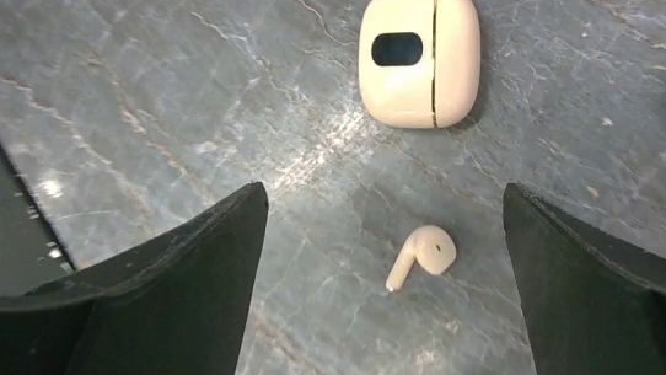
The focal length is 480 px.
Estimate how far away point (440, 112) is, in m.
0.17
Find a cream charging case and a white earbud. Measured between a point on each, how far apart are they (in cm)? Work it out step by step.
Cream charging case: at (419, 46), depth ≈ 16.9 cm
White earbud: at (430, 245), depth ≈ 17.5 cm
Offset across the image ≈ 7.1 cm
Depth offset = 17.5 - 16.9 = 0.6 cm
Total distance = √(offset across the image² + depth offset²) = √(7.1² + 0.6²) = 7.1 cm
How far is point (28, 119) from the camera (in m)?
0.23
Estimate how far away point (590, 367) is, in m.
0.09
